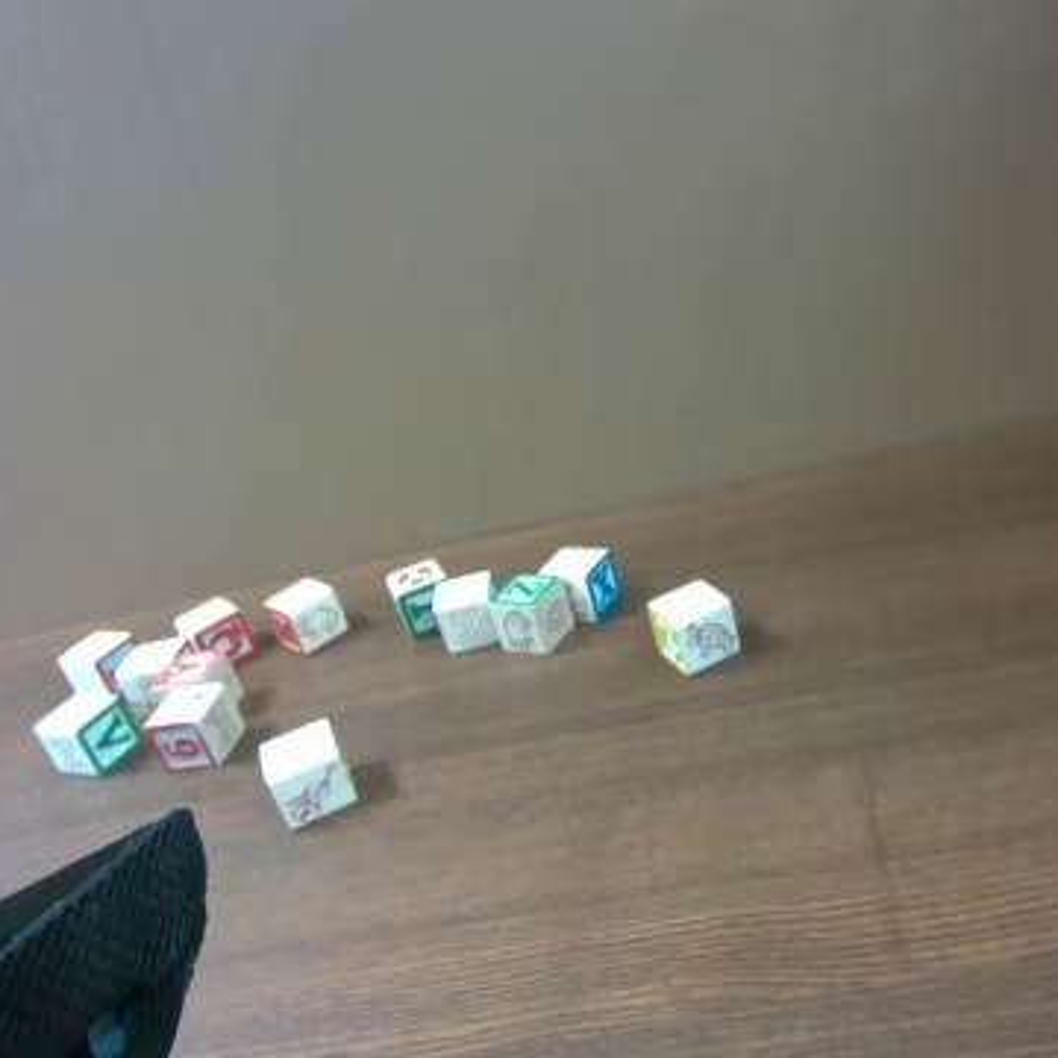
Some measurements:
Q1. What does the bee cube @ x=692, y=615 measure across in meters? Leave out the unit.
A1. 0.036

